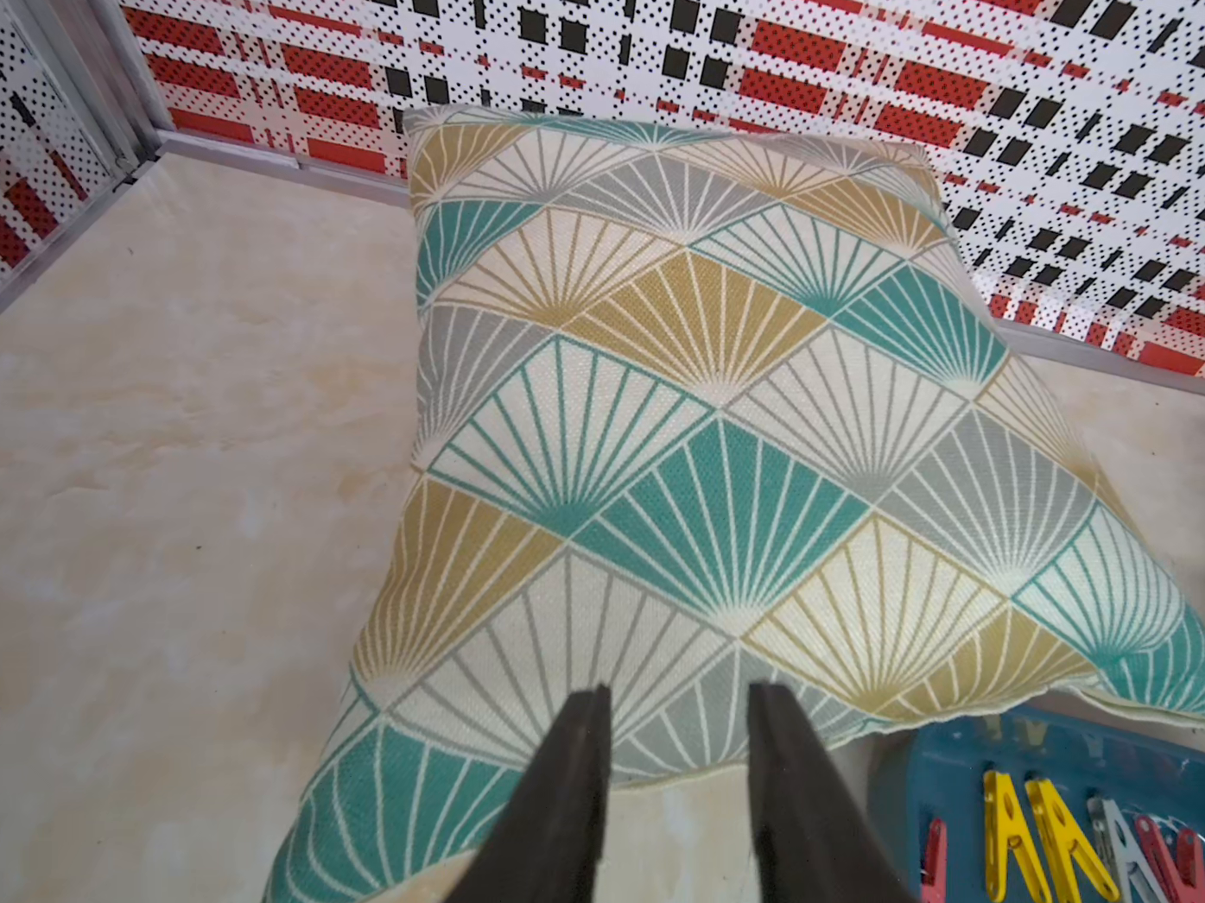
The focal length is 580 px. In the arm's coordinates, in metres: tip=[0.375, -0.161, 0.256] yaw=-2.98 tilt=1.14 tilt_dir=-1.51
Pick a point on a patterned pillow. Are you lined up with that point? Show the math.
Patterned pillow: pixel (749, 463)
Spot straight below the gripper: (563, 819)
Gap right in the image ≈ 0.051 m
Gap up in the image ≈ 0.102 m
Image right, in the arm's axes = (cos(yaw), sin(yaw)) = (cos(-2.98), sin(-2.98)) = (-0.987, -0.161)
Image up, in the arm's axes = (-sin(yaw), cos(yaw)) = (0.161, -0.987)
Move = gap right × image right + gap up × image up = 0.051 × (-0.987, -0.161) + 0.102 × (0.161, -0.987) = (-0.034, -0.109) m
Goal = tip + move = (0.375, -0.161) + (-0.034, -0.109) = (0.341, -0.270) m
Length of the move = √((-0.034)² + (-0.109)²) = 0.114 m
Lined up (within 0.02 m)? 0.114 ≥ 0.02, so no
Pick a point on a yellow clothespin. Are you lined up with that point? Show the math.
Yellow clothespin: pixel (1008, 836)
Spot straight below the gripper: (563, 819)
Gap right in the image ≈ 0.237 m
Gap up in the image ≈ -0.006 m
Image right, in the arm's axes = (cos(yaw), sin(yaw)) = (cos(-2.98), sin(-2.98)) = (-0.987, -0.161)
Image up, in the arm's axes = (-sin(yaw), cos(yaw)) = (0.161, -0.987)
Move = gap right × image right + gap up × image up = 0.237 × (-0.987, -0.161) + (-0.006) × (0.161, -0.987) = (-0.235, -0.032) m
Goal = tip + move = (0.375, -0.161) + (-0.235, -0.032) = (0.140, -0.193) m
Length of the move = √((-0.235)² + (-0.032)²) = 0.237 m
Lined up (within 0.02 m)? 0.237 ≥ 0.02, so no
